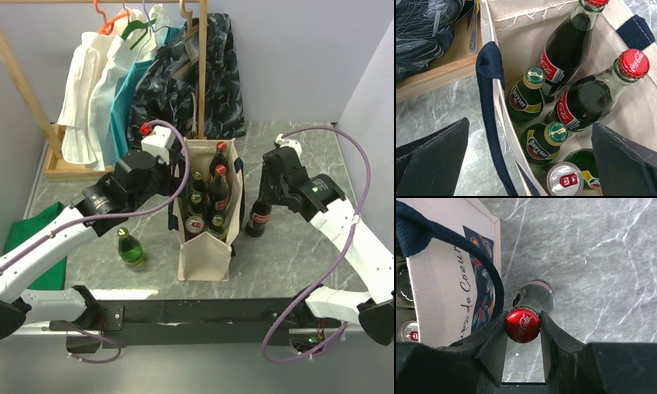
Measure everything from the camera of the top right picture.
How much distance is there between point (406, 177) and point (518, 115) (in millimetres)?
282

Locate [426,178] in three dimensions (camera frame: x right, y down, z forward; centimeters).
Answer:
(-4.4, 3.5, 9.7)

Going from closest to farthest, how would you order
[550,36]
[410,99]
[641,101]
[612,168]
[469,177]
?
[612,168], [641,101], [550,36], [469,177], [410,99]

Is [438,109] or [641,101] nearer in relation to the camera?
[641,101]

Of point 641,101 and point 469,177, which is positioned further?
point 469,177

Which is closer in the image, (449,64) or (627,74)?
(627,74)

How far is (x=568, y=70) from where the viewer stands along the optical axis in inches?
12.06

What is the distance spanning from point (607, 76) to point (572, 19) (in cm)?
7.7

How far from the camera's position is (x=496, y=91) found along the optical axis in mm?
200

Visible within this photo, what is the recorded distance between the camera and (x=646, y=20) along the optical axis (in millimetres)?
575

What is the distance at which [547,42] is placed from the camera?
0.999ft

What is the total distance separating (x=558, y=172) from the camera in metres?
0.29

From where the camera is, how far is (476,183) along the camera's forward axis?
0.40m

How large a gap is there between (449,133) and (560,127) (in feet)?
0.52

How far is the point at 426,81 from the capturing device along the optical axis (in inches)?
16.01

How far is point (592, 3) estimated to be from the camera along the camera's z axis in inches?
8.05

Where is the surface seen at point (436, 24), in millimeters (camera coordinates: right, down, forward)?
(-108, -88, 266)

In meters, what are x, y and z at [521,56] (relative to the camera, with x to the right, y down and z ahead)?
(-0.008, -0.066, 0.349)

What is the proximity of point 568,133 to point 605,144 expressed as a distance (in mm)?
143

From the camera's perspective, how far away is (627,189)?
8.7cm

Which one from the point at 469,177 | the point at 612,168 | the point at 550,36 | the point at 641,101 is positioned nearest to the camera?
the point at 612,168

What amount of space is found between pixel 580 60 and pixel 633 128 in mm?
114

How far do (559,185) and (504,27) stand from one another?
0.21 meters
